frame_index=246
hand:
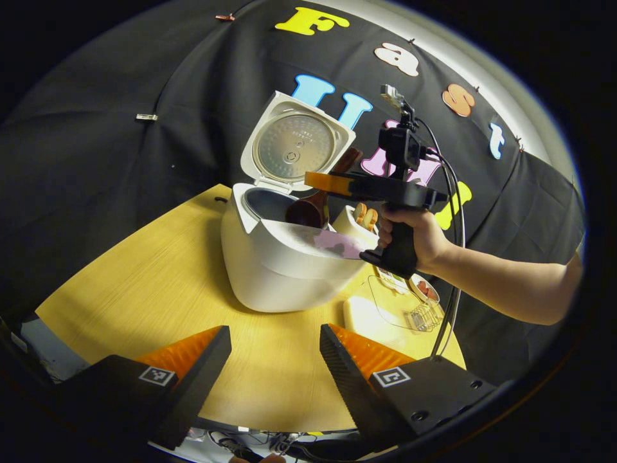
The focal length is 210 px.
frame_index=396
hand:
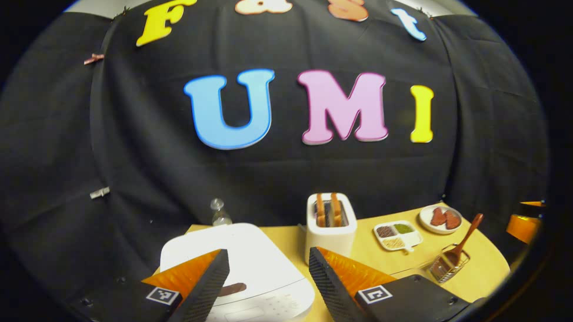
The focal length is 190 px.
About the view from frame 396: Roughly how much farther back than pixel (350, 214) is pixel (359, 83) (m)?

approximately 0.164 m

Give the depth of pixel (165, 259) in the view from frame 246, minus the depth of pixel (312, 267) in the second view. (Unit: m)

0.203 m

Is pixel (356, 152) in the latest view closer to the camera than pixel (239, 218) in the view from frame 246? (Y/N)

N

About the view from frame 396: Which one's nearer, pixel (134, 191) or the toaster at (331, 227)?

the toaster at (331, 227)

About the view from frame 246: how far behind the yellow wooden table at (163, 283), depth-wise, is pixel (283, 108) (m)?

approximately 0.075 m

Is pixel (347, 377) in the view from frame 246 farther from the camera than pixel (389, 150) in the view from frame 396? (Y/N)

N

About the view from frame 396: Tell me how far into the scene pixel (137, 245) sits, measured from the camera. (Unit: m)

approximately 0.604 m

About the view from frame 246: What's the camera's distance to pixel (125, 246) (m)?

approximately 0.287 m

